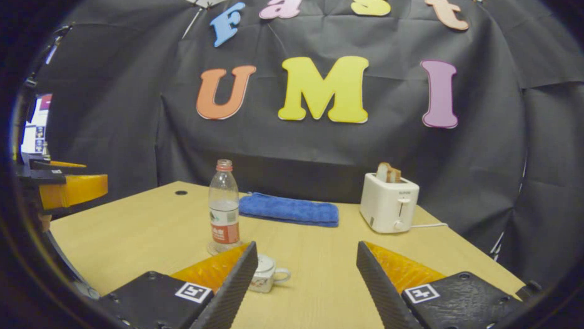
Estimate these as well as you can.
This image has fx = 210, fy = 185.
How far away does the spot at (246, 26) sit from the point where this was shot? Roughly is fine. About 85 centimeters from the camera.
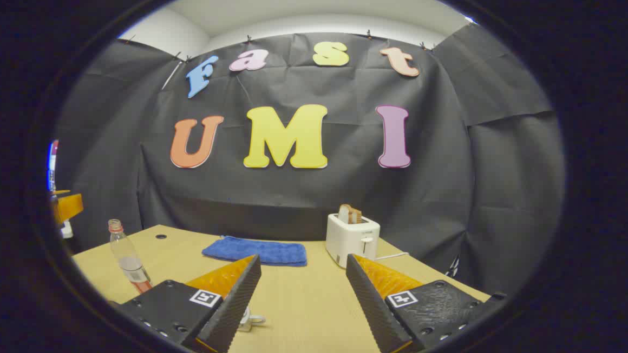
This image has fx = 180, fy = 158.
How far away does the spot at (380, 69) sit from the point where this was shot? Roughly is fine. About 70 centimeters from the camera.
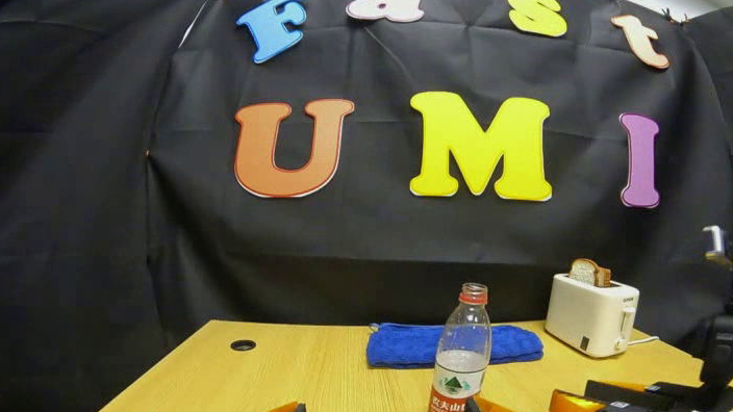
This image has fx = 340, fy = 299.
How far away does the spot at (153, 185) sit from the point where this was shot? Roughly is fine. About 76 centimeters from the camera.
